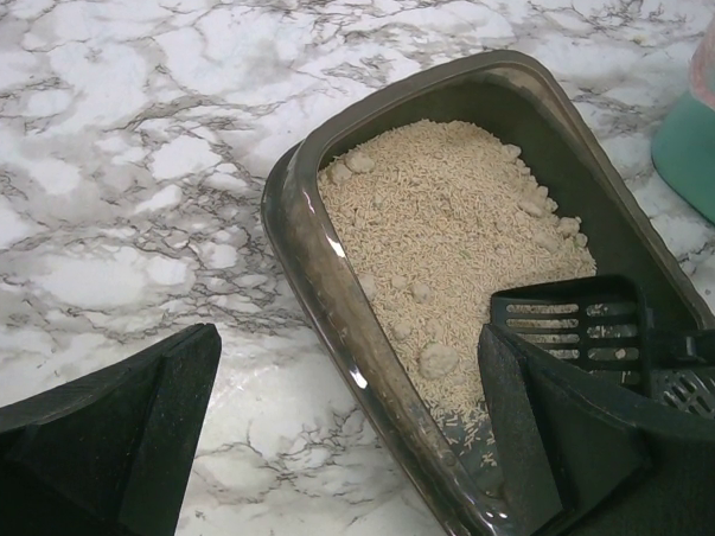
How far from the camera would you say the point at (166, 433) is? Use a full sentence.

Measured from the camera, the point at (166, 433) is 11.0 cm away.

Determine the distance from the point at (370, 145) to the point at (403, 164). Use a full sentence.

The 3D distance between the point at (370, 145) and the point at (403, 164) comes to 3.3 cm.

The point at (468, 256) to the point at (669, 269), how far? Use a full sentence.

distance from the point at (468, 256) to the point at (669, 269) is roughly 14.8 cm

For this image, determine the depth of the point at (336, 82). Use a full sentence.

The point at (336, 82) has a depth from the camera of 45.2 cm.

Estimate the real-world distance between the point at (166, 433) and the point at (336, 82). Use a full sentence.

Measured point to point, the point at (166, 433) and the point at (336, 82) are 40.6 cm apart.

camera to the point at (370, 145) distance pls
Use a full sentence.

The distance from the camera to the point at (370, 145) is 39.5 cm.

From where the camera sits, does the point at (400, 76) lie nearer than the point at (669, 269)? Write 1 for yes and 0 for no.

0

